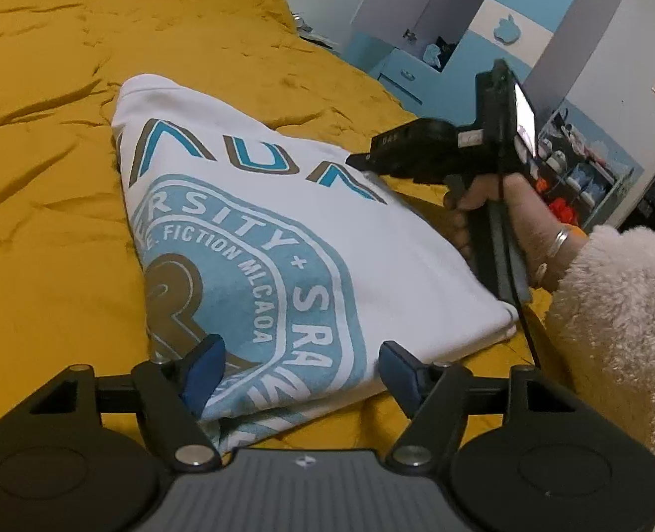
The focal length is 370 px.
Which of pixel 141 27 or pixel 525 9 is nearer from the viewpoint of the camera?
pixel 141 27

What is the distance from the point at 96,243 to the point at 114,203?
1.89 inches

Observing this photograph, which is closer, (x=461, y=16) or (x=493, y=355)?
(x=493, y=355)

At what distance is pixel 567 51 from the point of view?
1.32 metres

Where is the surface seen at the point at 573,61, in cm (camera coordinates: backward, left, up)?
(-140.3, -131.0, 104.9)

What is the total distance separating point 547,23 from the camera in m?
1.17

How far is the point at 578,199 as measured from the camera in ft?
4.94

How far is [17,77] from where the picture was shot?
29.6 cm

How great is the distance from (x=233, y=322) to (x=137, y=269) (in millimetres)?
88

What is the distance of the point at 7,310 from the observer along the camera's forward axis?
141mm

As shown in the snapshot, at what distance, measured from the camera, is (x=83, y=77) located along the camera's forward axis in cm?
35.2

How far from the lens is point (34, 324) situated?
14.6 centimetres

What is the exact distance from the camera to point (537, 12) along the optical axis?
3.879ft

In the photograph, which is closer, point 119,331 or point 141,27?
point 119,331

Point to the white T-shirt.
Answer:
[252,236]

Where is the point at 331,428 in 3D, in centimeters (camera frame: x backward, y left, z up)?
(-18.2, -0.3, -8.5)

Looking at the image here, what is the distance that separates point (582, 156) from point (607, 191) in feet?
0.72

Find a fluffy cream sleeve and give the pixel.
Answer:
[620, 324]

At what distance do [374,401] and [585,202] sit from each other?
71.66 inches

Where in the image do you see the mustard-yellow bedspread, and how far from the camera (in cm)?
(14, 135), 23.3 cm
